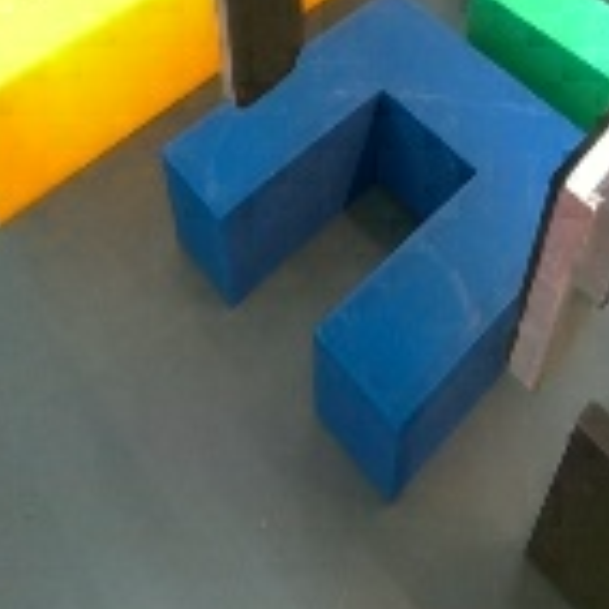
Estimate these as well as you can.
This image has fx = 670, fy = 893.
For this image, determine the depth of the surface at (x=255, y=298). 0.215 m
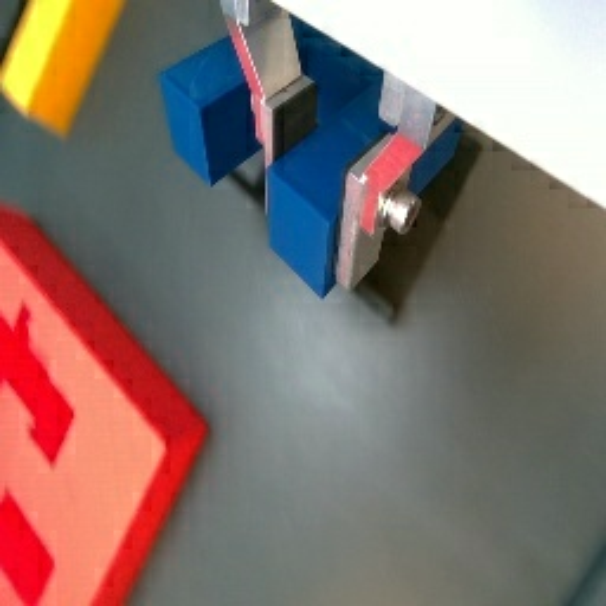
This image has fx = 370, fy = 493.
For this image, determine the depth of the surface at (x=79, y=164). 0.315 m
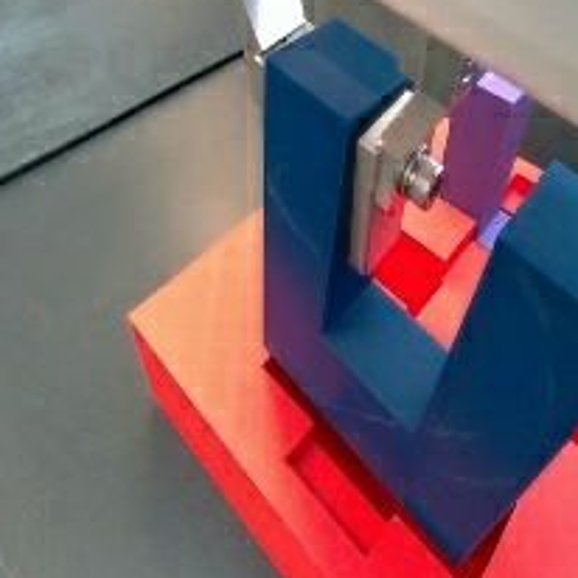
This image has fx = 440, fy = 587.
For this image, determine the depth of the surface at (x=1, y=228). 0.331 m
